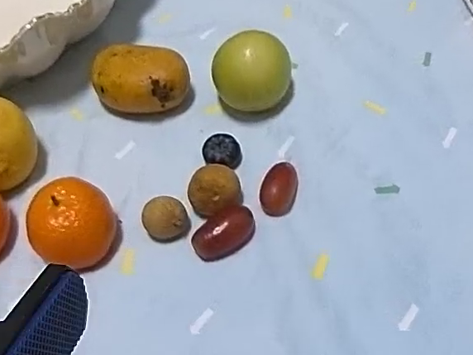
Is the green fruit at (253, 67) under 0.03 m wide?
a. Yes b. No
b
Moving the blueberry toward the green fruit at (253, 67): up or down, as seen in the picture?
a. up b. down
a
